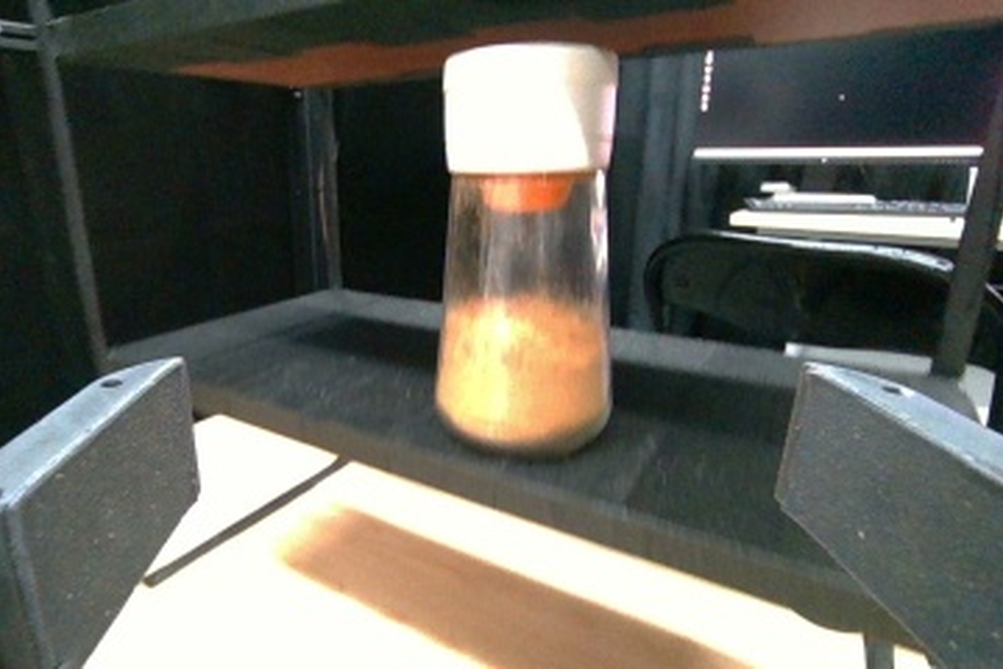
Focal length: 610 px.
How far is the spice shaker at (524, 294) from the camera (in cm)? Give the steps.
Actual size ≈ 14.2 cm
Endpoints: (521, 450), (529, 45)
Size in the image = √((529 − 521)² + (450 − 45)²) = 405 px
Depth = focal length × actual size / size in the image = 610 × 14.2 / 405 = 21.4 cm
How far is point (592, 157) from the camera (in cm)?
21.5
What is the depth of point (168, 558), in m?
0.327
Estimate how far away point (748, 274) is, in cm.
79.7
